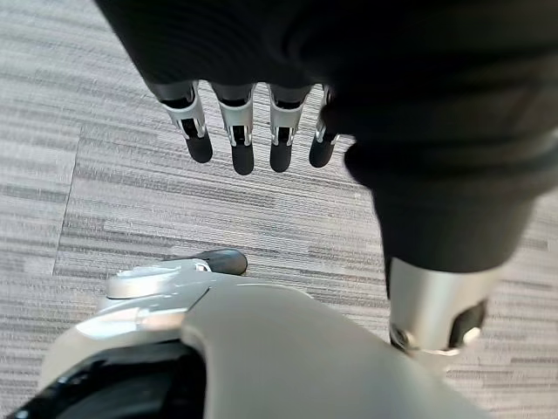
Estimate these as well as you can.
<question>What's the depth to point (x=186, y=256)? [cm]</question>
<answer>54.0 centimetres.</answer>
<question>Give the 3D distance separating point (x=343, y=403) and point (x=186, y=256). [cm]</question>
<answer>51.6 centimetres.</answer>
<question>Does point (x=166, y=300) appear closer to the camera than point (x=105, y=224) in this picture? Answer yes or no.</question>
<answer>Yes.</answer>
